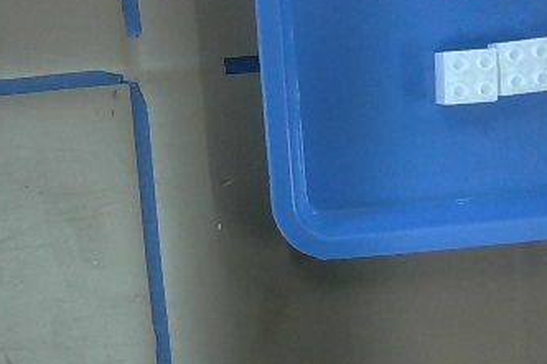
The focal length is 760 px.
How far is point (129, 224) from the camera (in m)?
0.50
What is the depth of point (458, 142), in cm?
49.1
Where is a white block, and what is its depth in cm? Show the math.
Pixel: (467, 74)
Edges: (435, 76), (496, 76)
Span in pixels = 496 - 435 = 61 px
Actual span ≈ 3.6 cm
Depth = focal length * actual span / span in pixels = 760 * 3.6 / 61 = 44.9 cm
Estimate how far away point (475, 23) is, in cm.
47.8
